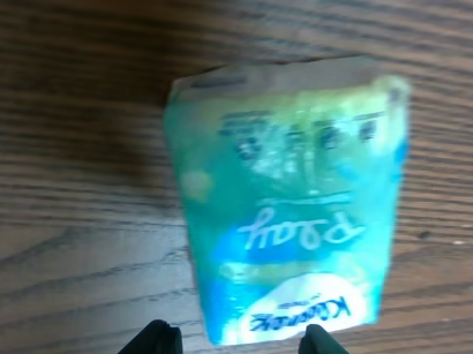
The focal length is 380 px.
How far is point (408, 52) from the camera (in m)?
0.10
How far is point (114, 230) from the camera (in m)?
0.12
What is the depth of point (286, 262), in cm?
9.3
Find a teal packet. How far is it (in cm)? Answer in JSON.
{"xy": [286, 133], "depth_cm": 7.7}
